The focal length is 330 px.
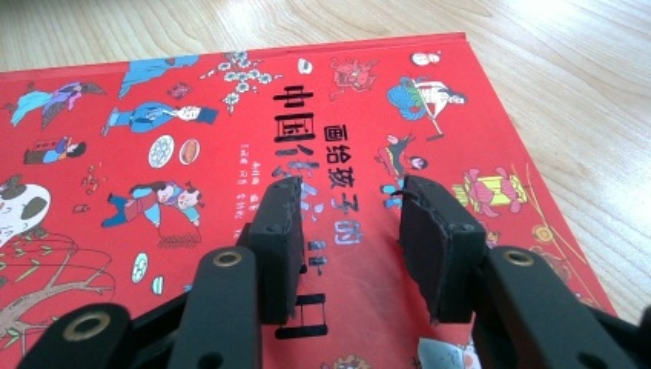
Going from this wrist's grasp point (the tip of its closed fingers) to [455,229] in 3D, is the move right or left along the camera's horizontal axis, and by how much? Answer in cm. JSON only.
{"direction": "right", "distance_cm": 1.7}

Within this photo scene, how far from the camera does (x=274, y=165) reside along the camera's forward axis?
0.427ft

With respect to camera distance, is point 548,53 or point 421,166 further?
point 548,53

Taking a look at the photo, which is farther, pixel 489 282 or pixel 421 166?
pixel 421 166

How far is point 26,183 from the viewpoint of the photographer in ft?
0.429

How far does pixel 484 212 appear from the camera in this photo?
0.114 meters

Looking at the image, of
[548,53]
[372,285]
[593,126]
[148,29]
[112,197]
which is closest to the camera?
[372,285]

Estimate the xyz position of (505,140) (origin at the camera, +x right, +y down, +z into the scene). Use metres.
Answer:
(0.072, -0.017, 0.132)

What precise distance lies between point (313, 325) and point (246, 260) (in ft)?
0.145

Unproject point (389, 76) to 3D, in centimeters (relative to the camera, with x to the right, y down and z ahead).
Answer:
(3.0, -5.1, 15.7)

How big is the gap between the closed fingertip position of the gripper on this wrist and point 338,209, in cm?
0.7

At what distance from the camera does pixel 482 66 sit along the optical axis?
0.175 metres

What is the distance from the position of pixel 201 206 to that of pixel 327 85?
79 mm

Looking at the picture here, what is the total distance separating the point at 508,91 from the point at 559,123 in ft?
0.090

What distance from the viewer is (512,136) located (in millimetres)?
133

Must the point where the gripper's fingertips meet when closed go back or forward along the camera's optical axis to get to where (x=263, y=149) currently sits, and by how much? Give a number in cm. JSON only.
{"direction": "forward", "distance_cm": 2.2}

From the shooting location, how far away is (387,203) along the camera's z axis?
11.8cm

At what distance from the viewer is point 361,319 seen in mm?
97

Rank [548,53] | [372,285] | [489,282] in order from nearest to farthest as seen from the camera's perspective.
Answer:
[489,282] → [372,285] → [548,53]

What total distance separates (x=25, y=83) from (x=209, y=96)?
99 mm

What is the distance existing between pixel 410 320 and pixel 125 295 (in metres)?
0.088

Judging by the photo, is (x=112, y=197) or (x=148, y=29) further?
(x=148, y=29)

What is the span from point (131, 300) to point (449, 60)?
0.541 feet

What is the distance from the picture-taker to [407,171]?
0.126m

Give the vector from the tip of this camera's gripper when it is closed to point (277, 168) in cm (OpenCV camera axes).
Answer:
(-2.7, -1.3, 1.7)

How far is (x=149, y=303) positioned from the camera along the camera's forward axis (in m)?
0.102

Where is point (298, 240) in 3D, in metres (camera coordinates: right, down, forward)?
(-0.006, 0.014, 0.082)
